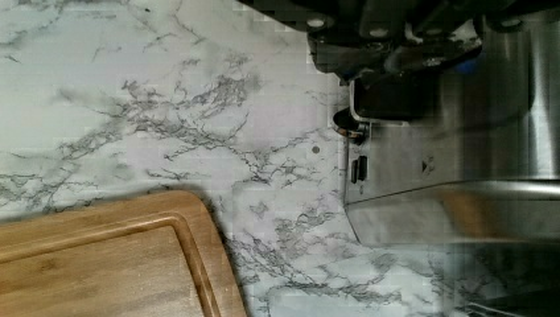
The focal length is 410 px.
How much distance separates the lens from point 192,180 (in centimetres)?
30.2

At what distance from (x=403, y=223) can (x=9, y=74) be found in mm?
295

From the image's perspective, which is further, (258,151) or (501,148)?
(258,151)

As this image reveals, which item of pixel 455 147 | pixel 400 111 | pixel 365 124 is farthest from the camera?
pixel 365 124

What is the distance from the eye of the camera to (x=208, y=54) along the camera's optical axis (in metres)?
0.321

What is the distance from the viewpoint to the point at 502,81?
0.150 m

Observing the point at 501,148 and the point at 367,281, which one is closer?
the point at 501,148

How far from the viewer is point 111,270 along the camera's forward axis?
0.266 metres

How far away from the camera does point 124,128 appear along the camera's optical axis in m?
0.303

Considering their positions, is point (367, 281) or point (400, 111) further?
point (367, 281)

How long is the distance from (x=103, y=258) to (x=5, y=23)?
0.643 feet

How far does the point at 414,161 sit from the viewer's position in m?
0.184

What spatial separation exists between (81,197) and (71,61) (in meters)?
0.103

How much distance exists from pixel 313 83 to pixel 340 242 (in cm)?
12.6

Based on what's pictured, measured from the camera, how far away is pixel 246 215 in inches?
11.90

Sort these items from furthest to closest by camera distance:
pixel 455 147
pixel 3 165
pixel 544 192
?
pixel 3 165 > pixel 455 147 > pixel 544 192

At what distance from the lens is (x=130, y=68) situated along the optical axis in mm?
312

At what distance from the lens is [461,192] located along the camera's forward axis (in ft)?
0.511

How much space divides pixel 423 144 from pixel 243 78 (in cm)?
18.0

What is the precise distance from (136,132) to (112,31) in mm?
83

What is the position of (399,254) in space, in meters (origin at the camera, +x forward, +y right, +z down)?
(0.310, 0.086, 0.076)

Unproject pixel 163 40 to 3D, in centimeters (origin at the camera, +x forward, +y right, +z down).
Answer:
(31.9, -9.6, -8.9)

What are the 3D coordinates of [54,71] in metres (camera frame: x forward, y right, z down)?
(0.305, -0.173, -0.061)
